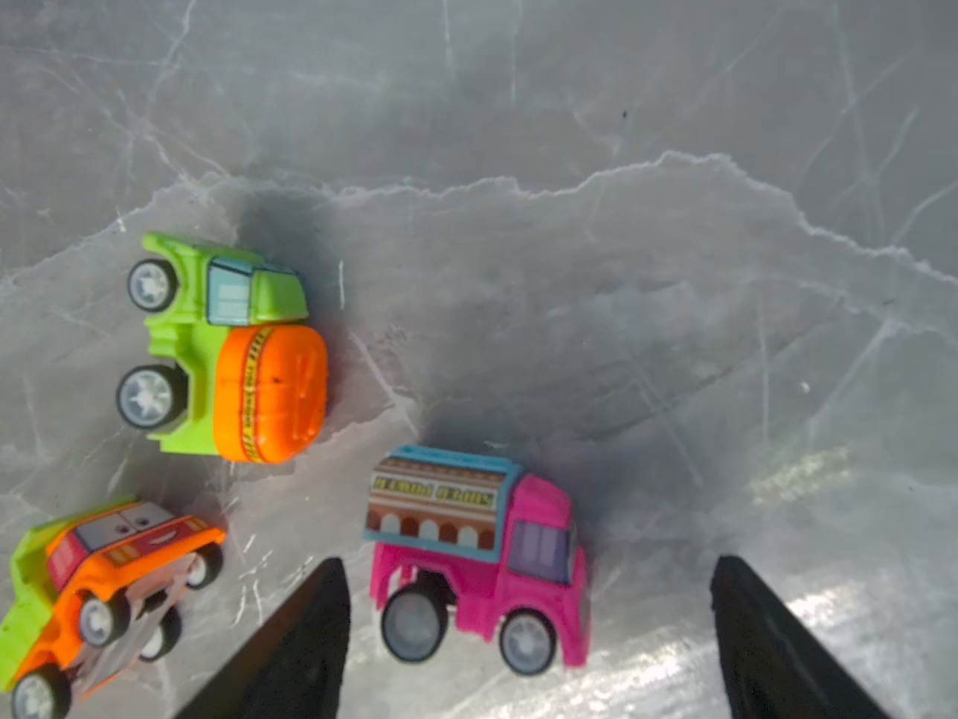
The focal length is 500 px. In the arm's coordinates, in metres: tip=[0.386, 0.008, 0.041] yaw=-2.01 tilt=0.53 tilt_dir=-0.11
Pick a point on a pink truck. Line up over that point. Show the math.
Pink truck: pixel (479, 554)
Where the gripper would land: (526, 574)
Gap right in the picture ≈ -0.009 m
Gap up in the picture ≈ 0.003 m
Picture right, in the arm's axes = (cos(yaw), sin(yaw)) = (cos(-2.01), sin(-2.01)) = (-0.425, -0.905)
Picture up, in the arm's axes = (-sin(yaw), cos(yaw)) = (0.905, -0.425)
Move = gap right × picture right + gap up × picture up = -0.009 × (-0.425, -0.905) + 0.003 × (0.905, -0.425) = (0.007, 0.007) m
Target = tip + move = (0.386, 0.008) + (0.007, 0.007) = (0.393, 0.015) m
Length of the move = √(0.007² + 0.007²) = 0.010 m
Already lined up (within 0.02 m)? 0.010 < 0.02, so yes
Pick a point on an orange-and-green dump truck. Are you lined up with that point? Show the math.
Orange-and-green dump truck: pixel (96, 583)
Where the gripper would land: (526, 574)
Gap right in the picture ≈ -0.095 m
Gap up in the picture ≈ -0.008 m
Picture right, in the arm's axes = (cos(yaw), sin(yaw)) = (cos(-2.01), sin(-2.01)) = (-0.425, -0.905)
Picture up, in the arm's axes = (-sin(yaw), cos(yaw)) = (0.905, -0.425)
Move = gap right × picture right + gap up × picture up = -0.095 × (-0.425, -0.905) + (-0.008) × (0.905, -0.425) = (0.033, 0.089) m
Target = tip + move = (0.386, 0.008) + (0.033, 0.089) = (0.419, 0.097) m
Length of the move = √(0.033² + 0.089²) = 0.095 m
Lined up (within 0.02 m)? 0.095 ≥ 0.02, so no
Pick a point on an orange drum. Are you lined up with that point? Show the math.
Orange drum: pixel (228, 353)
Where the gripper would land: (526, 574)
Gap right in the picture ≈ -0.067 m
Gap up in the picture ≈ 0.039 m
Picture right, in the arm's axes = (cos(yaw), sin(yaw)) = (cos(-2.01), sin(-2.01)) = (-0.425, -0.905)
Picture up, in the arm's axes = (-sin(yaw), cos(yaw)) = (0.905, -0.425)
Move = gap right × picture right + gap up × picture up = -0.067 × (-0.425, -0.905) + 0.039 × (0.905, -0.425) = (0.064, 0.044) m
Target = tip + move = (0.386, 0.008) + (0.064, 0.044) = (0.450, 0.052) m
Length of the move = √(0.064² + 0.044²) = 0.078 m
Lined up (within 0.02 m)? 0.078 ≥ 0.02, so no
